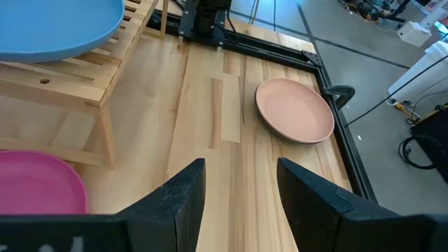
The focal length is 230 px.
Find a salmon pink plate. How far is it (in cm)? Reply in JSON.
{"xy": [295, 110], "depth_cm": 57.5}
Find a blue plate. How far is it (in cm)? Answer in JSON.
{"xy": [52, 29], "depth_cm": 26.0}
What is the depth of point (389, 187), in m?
1.708
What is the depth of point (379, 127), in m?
2.120
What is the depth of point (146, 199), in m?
0.065
